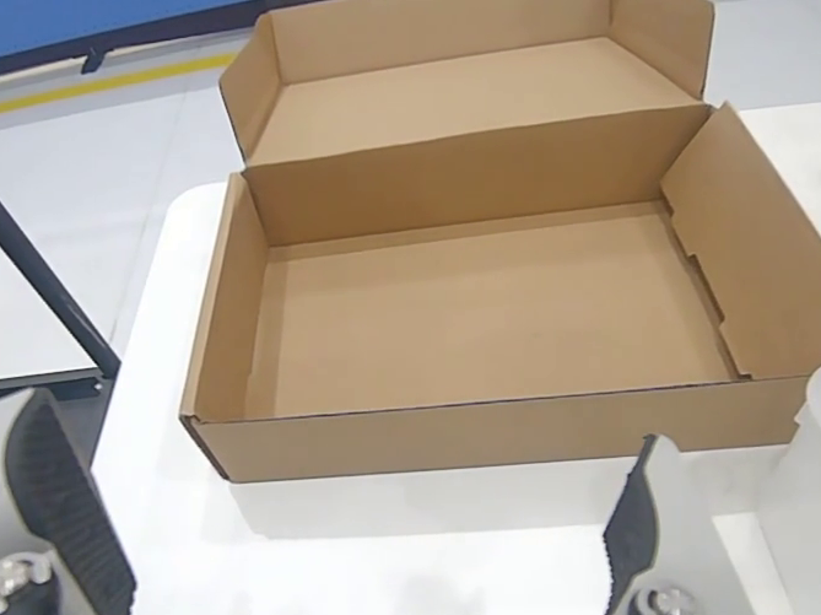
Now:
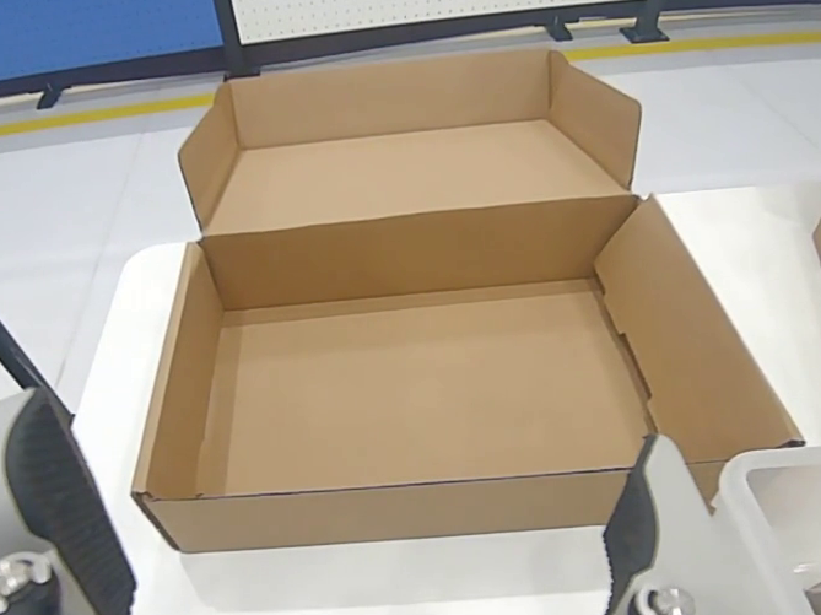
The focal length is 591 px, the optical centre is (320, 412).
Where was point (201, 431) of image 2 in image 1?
[248, 365]
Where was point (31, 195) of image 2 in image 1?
[78, 161]
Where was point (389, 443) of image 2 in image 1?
[442, 373]
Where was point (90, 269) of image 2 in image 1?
[137, 231]
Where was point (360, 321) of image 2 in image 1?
[409, 251]
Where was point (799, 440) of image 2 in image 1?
out of view
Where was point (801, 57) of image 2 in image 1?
out of view
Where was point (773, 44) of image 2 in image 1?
out of view
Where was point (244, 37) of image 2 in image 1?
out of view
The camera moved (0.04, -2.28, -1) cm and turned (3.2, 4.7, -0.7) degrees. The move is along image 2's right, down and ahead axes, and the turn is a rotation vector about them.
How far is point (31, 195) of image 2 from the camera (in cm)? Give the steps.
Match in image 1: (78, 161)
Lens distortion: small
Without the rotation = (78, 161) rotated by (-3.2, -4.7, 0.7) degrees = (29, 187)
Shift in y = 187 - 195 = -8 px, too small to triangulate
Depth ≈ 166.5 cm
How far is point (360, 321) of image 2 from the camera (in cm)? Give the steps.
Match in image 1: (409, 251)
Lens distortion: small
Without the rotation = (409, 251) rotated by (-3.2, -4.7, 0.7) degrees = (361, 288)
Shift in y = 288 - 321 = -33 px
Pixels from centre = 288 - 412 = -124 px
Depth = (focal length × move down - pixels from centre × move ahead) / shift = (591 × (-2.28) - (-124) × (-1)) / (-33) = (-1347.48 - 124) / (-33) = -1471.48 / (-33) = 44.6 cm
